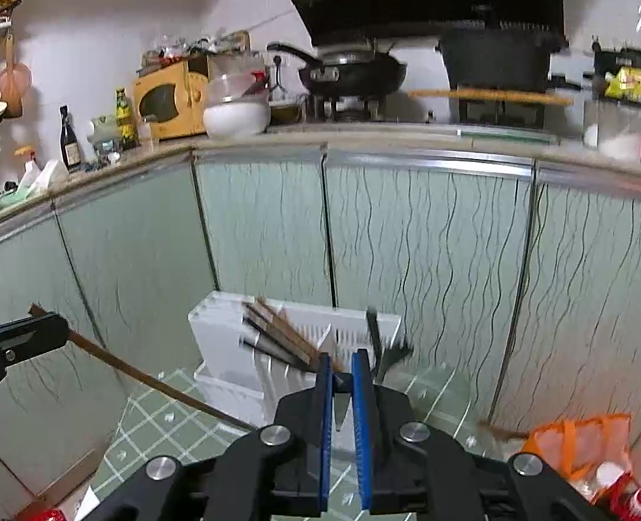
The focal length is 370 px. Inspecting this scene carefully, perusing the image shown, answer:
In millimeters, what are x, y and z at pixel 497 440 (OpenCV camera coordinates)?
(479, 486, 822)

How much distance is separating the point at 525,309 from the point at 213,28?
175.8 centimetres

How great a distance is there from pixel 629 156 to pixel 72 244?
3.963 ft

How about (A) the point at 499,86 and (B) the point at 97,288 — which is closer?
(A) the point at 499,86

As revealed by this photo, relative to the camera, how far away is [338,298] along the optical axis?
940mm

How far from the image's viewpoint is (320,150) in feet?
2.603

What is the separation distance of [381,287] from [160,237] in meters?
0.635

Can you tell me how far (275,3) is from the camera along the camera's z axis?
1.271 metres

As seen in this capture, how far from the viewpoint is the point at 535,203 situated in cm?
57.4

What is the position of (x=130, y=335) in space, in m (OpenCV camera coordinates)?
(-0.547, 0.208, 0.931)

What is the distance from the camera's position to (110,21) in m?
1.108

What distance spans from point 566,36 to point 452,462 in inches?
50.37

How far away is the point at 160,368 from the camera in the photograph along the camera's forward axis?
1040mm

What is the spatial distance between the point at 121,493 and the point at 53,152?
1479 millimetres

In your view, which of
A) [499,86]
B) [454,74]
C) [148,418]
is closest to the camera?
[148,418]

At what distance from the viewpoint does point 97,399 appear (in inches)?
33.04

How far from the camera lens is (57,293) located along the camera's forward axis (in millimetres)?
722

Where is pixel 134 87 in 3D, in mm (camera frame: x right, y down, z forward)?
(-796, -738, 1286)

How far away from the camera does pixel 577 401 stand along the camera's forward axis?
25.63 inches

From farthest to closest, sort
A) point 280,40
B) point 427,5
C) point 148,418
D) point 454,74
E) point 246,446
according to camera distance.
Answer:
point 280,40
point 427,5
point 454,74
point 148,418
point 246,446

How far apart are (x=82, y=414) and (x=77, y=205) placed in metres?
0.563

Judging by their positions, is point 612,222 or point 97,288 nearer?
point 612,222

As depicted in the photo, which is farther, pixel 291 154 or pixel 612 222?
pixel 291 154
